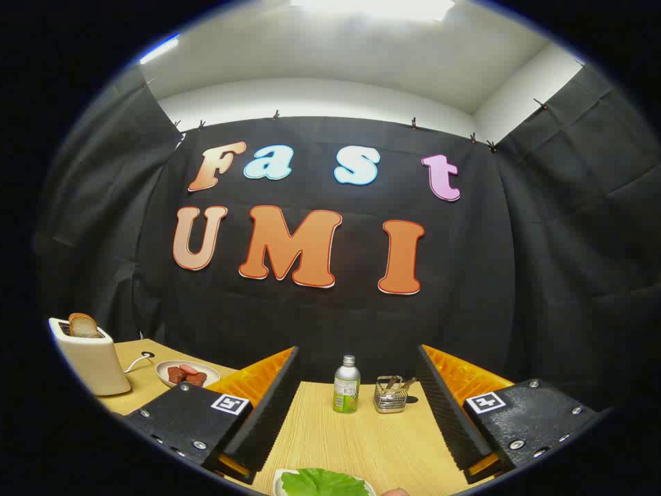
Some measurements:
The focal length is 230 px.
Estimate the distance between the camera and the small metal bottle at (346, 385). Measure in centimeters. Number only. 43.2
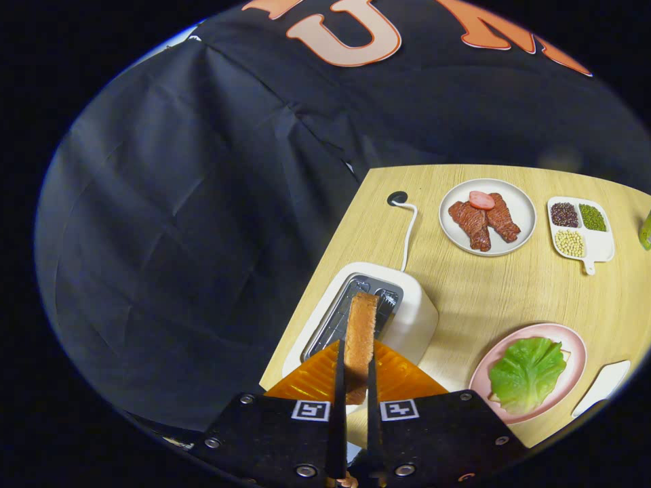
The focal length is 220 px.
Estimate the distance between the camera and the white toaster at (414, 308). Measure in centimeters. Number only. 21.1
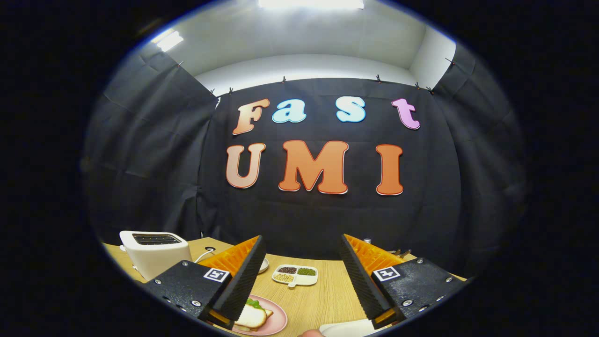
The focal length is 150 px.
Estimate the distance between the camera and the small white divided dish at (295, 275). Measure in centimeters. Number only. 43.9
